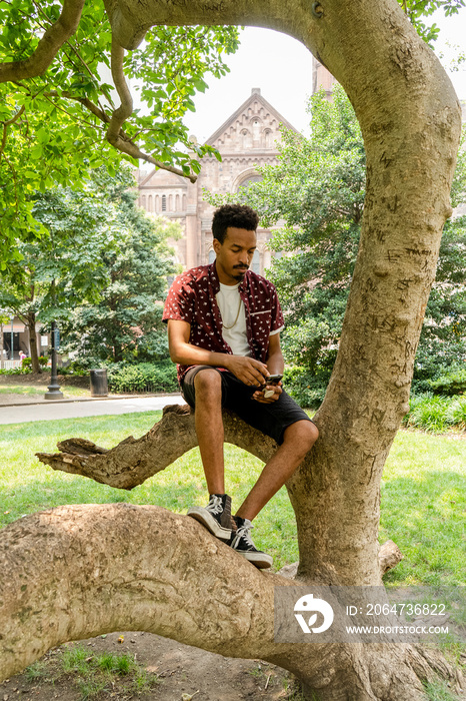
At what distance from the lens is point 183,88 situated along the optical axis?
567 cm

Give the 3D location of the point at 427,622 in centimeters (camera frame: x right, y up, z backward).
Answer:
(132, -184, -336)

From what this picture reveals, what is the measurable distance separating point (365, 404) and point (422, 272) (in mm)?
692

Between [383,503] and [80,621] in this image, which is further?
[383,503]

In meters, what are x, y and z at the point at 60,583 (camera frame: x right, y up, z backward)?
(-0.59, -0.80, -1.70)

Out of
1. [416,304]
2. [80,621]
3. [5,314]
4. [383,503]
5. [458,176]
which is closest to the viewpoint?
[80,621]

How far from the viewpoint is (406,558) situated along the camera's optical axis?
14.5 feet

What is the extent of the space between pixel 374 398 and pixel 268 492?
70cm

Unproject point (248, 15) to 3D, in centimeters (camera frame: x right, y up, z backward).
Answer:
(7, 160, -238)

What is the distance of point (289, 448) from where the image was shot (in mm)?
2455

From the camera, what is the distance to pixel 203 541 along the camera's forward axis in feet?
6.87

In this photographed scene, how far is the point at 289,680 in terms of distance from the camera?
9.53 ft

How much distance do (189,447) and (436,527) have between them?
10.6ft

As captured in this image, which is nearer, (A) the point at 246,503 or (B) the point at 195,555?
(B) the point at 195,555

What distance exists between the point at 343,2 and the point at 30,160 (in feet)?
17.2

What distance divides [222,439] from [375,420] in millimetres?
775

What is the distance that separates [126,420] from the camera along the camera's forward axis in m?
11.7

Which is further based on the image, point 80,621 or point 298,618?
point 298,618

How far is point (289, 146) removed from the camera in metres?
13.8

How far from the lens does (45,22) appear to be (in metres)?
4.46

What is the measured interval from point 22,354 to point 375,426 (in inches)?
1578

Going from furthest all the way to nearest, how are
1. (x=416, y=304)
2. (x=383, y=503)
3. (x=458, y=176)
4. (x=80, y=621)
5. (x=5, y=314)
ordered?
1. (x=5, y=314)
2. (x=458, y=176)
3. (x=383, y=503)
4. (x=416, y=304)
5. (x=80, y=621)

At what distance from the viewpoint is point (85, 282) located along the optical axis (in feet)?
43.0
